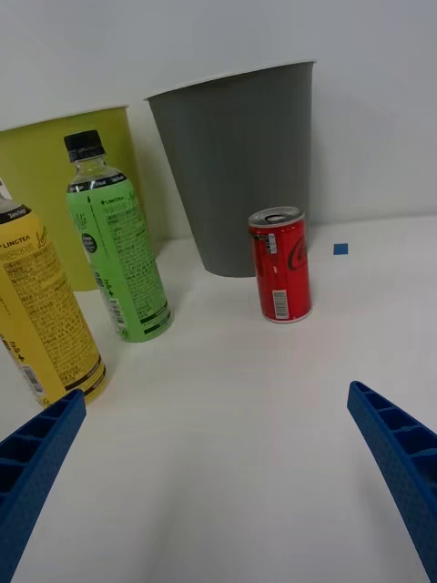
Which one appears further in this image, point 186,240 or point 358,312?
point 186,240

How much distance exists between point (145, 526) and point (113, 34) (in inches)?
23.67

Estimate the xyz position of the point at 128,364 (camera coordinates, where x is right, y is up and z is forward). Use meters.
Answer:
(-0.086, -0.071, 0.347)

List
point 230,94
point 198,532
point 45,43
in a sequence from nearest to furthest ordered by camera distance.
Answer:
point 198,532, point 230,94, point 45,43

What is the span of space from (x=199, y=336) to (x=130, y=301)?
0.256ft

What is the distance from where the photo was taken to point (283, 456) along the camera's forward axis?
0.752 ft

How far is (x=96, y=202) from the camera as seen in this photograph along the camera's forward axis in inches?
12.12

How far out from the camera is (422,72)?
0.452 meters

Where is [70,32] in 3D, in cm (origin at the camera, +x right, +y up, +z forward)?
(-21.6, 38.2, 52.0)

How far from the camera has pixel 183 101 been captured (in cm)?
36.3

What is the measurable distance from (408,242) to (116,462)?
0.425 m

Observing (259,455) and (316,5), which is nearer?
(259,455)

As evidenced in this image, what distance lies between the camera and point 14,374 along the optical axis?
36.8 cm

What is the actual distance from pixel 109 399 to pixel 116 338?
98 millimetres

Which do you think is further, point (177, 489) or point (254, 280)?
point (254, 280)

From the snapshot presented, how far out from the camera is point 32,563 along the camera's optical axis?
0.658ft

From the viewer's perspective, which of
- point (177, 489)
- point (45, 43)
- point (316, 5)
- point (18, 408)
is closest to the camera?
point (177, 489)

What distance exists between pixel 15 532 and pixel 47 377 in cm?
21.0

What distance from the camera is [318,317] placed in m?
0.356

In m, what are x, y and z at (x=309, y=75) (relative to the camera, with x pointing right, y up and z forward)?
(0.100, 0.234, 0.382)

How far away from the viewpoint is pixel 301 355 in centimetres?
31.0

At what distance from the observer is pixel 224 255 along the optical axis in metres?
0.461

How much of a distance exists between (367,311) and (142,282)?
0.729ft
